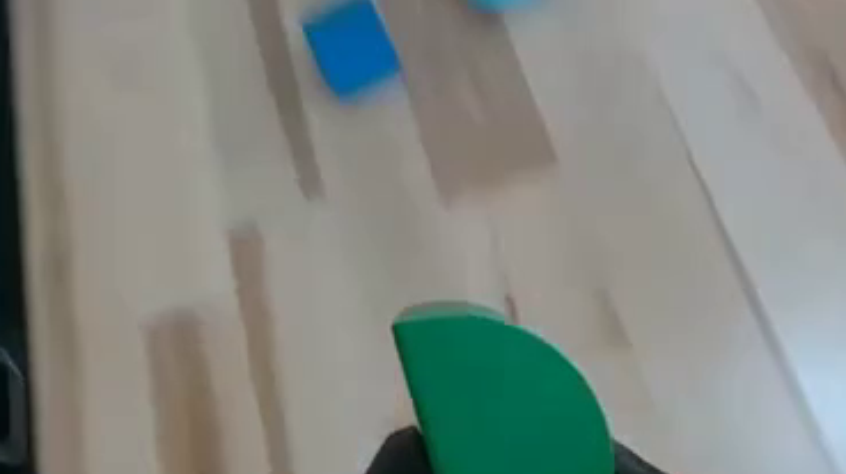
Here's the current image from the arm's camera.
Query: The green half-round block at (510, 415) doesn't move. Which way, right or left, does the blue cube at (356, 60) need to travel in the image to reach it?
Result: right
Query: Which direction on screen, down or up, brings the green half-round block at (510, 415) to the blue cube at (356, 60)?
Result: up
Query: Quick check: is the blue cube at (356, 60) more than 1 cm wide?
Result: yep
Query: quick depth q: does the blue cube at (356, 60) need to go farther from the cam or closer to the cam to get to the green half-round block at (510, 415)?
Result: closer
